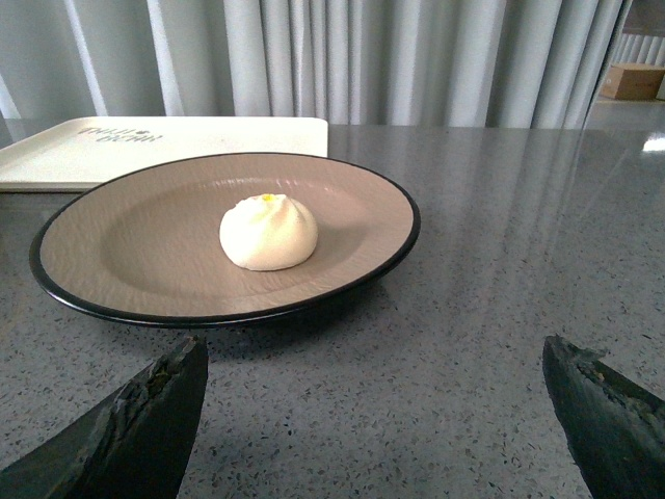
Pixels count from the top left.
Query: For this image, determine the depth of point (76, 252). Give it in m. Format: JSON
Result: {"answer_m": 0.223}
Query: Which is nearest the camera out of point (460, 46) and point (71, 227)? Format: JSON
Result: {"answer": "point (71, 227)"}
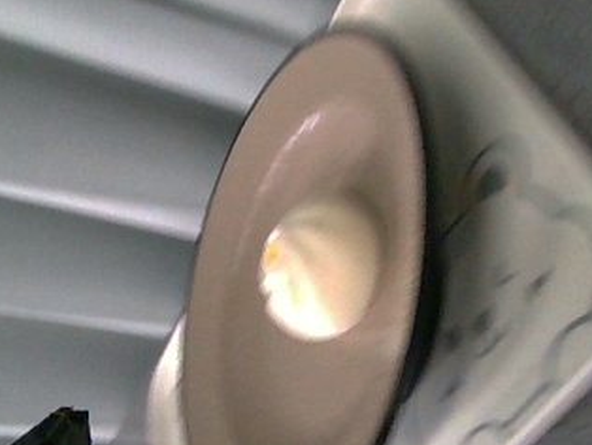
Query: For this image, determine the depth of point (14, 285). Give it in m. Format: JSON
Result: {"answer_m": 0.561}
Query: Which is nearest the camera out of point (215, 391) and point (76, 195)? Format: JSON
Result: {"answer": "point (215, 391)"}
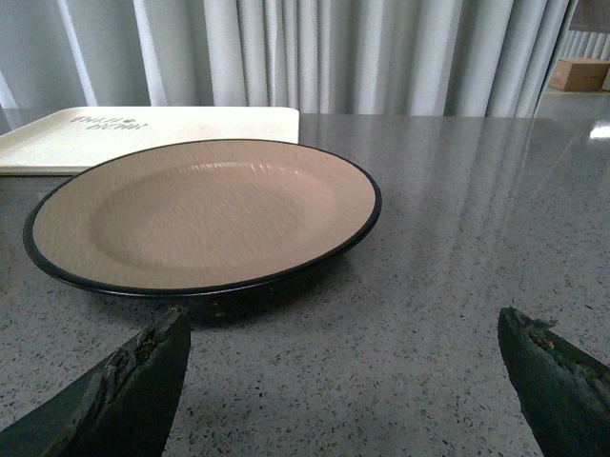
Query: For this image, determine the depth of point (6, 193). Give it in m. Format: JSON
Result: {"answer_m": 0.377}
Query: Which is nearest the camera out of point (236, 50) and point (82, 193)? Format: JSON
Result: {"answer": "point (82, 193)"}
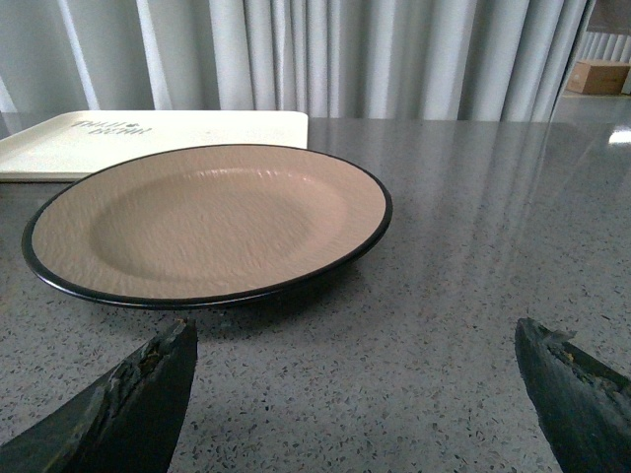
Query: For this image, determine the depth of point (517, 85). Give it in m. Format: JSON
Result: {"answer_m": 0.658}
Query: Which is nearest the camera out of point (248, 85) and point (145, 186)? Format: JSON
Result: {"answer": "point (145, 186)"}
